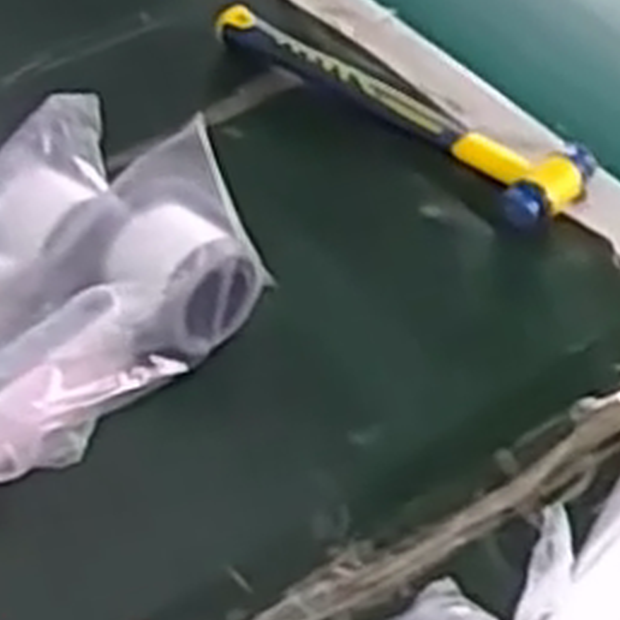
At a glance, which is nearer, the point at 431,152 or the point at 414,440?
the point at 414,440

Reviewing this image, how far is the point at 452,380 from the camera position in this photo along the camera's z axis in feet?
2.240

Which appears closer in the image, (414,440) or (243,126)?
(414,440)

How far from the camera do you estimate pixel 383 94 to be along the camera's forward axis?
80.7cm

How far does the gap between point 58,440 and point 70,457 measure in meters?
0.011

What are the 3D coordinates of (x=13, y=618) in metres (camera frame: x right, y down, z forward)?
(-0.124, 0.129, 0.601)

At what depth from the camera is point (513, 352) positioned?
694mm

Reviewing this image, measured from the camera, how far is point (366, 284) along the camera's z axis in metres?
0.728

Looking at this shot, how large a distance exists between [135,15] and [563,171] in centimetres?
30.0

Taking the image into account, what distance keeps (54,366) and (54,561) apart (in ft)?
0.276

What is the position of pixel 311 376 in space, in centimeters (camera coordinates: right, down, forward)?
(0.1, 3.2, 69.0)

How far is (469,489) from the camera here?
63.3 centimetres

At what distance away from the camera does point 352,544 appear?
61.3 cm

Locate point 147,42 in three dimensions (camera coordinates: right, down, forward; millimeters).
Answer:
(-99, -163, 874)

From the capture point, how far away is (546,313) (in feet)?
2.328

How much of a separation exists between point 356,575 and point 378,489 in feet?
0.158

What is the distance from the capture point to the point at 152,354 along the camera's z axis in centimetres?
65.5

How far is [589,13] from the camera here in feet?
6.229

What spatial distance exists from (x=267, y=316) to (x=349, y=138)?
5.35 inches

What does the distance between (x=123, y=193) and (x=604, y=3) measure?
135.9 centimetres
